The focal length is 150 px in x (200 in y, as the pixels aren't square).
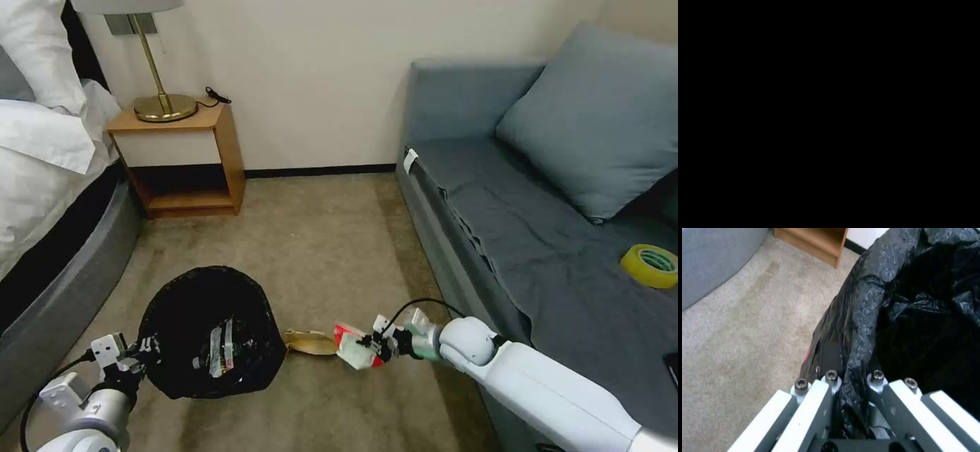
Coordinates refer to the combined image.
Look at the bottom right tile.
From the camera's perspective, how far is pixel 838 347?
11.2 centimetres

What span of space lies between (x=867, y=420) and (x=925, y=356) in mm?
174

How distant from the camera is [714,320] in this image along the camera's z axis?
47.6cm

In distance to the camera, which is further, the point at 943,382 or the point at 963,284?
the point at 943,382

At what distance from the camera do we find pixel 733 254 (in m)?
0.563

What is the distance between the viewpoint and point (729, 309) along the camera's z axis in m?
0.515

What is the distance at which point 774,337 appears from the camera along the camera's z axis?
0.519m

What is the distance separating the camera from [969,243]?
151mm

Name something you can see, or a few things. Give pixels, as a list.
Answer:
- crinkly black bag [874, 309]

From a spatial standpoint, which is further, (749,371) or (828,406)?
(749,371)

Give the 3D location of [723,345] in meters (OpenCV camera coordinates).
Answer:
(-0.316, 0.013, 0.445)

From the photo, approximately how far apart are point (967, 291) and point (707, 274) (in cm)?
65.0

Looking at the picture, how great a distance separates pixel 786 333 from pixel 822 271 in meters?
0.429

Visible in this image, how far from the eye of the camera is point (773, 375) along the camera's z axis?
0.450 metres

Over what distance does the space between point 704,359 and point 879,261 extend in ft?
1.592

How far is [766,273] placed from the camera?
0.683 metres

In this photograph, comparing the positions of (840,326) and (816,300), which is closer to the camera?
(840,326)

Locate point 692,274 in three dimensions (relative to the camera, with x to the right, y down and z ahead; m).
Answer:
(-0.406, -0.141, 0.440)
